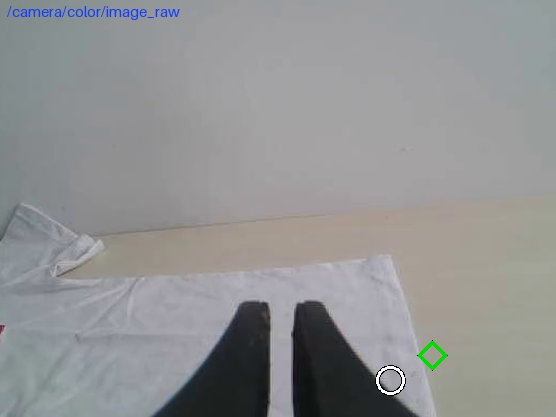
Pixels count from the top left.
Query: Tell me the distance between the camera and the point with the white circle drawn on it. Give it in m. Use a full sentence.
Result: The point with the white circle drawn on it has a depth from the camera of 0.413m.
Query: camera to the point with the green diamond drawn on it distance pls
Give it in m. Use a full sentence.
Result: The camera is separated from the point with the green diamond drawn on it by 0.432m.
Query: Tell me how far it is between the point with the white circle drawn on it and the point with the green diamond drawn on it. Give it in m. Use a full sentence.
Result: The point with the green diamond drawn on it lies at a distance from the point with the white circle drawn on it of about 0.045m.
